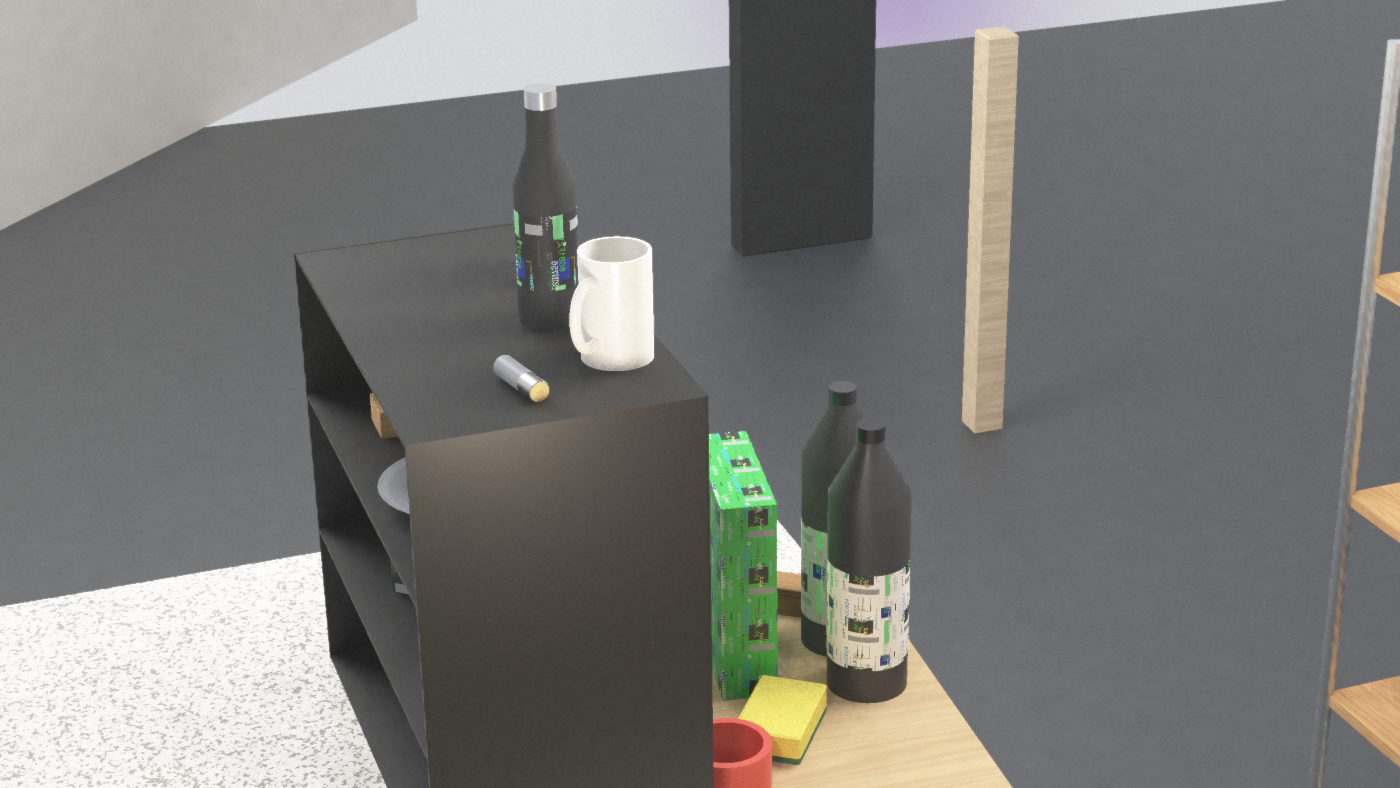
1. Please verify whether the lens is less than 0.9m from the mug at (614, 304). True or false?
false
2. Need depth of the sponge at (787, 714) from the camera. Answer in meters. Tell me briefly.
It's roughly 2.55m from the lens.
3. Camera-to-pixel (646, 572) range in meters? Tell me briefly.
I'd say 2.24m.
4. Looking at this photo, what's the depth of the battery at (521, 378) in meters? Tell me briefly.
It's roughly 2.19m from the lens.
